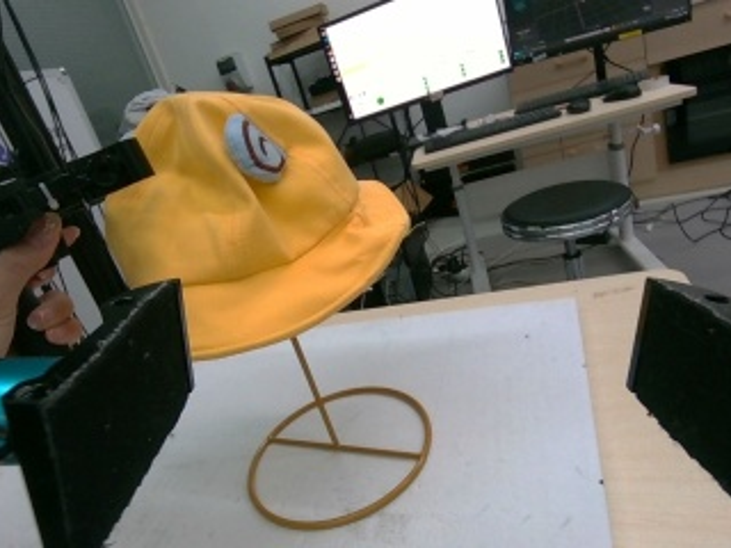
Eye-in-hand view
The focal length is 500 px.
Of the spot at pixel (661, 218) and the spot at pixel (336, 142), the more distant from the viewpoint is the spot at pixel (336, 142).
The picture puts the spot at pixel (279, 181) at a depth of 0.29m.
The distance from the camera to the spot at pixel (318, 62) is 3.29m.
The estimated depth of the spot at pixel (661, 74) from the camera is 2.18m.
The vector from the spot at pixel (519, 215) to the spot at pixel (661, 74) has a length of 1.46m.
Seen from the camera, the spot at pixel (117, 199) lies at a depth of 0.29m.
